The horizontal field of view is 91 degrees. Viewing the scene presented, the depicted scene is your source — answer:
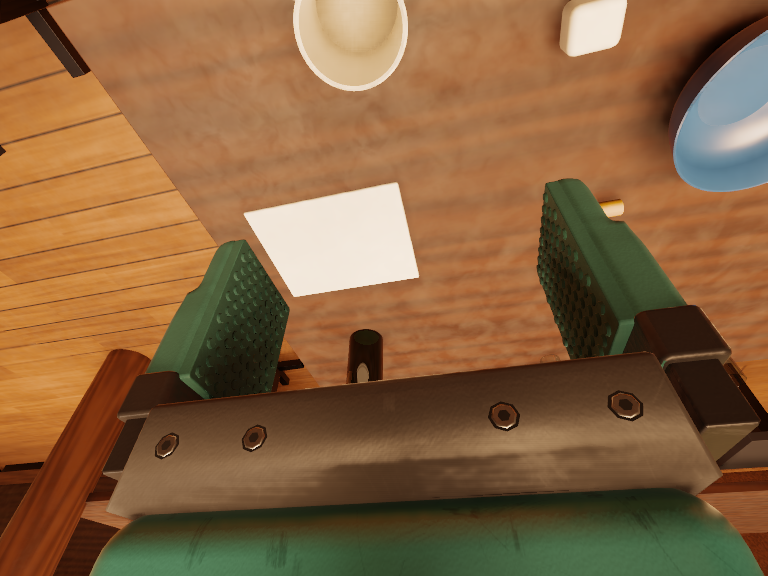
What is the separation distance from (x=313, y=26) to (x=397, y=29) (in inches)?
2.95

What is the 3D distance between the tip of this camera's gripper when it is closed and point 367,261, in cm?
45.9

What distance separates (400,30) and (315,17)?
9.2 cm

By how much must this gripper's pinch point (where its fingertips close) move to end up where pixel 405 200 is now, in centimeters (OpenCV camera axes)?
(2.5, -10.8, 38.2)

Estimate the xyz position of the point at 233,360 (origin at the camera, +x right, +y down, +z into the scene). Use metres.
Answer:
(-0.043, 0.021, 0.109)

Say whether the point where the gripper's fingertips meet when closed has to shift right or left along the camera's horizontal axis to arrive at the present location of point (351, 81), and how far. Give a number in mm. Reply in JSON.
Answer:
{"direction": "left", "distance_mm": 33}

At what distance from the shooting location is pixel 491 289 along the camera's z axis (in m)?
0.643

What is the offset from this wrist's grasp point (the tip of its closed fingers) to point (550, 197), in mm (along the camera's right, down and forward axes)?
(42, -14, -25)

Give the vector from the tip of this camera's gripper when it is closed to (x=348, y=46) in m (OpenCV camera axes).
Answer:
(-0.040, -0.229, 0.243)

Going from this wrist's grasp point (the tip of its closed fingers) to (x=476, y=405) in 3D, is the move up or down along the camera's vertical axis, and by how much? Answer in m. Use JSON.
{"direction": "down", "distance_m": 0.031}

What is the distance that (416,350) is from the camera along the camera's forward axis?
30.68 inches

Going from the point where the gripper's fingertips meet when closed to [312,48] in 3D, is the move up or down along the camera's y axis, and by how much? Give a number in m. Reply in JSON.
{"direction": "up", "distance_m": 0.192}

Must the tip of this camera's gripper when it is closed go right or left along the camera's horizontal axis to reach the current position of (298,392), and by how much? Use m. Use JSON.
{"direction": "left", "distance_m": 0.021}

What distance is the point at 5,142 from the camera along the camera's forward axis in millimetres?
1243

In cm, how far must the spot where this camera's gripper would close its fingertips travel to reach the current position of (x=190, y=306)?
6.6

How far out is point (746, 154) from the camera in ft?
1.425

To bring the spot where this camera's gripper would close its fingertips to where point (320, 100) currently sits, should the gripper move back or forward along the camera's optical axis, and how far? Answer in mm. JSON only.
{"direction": "forward", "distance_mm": 287}

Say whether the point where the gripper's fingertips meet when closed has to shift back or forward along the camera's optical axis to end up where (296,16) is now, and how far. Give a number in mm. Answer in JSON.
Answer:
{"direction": "forward", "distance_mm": 153}

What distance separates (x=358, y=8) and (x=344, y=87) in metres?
0.097

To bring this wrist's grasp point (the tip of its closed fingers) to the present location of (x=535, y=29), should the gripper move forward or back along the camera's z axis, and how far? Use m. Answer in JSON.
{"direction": "forward", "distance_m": 0.238}
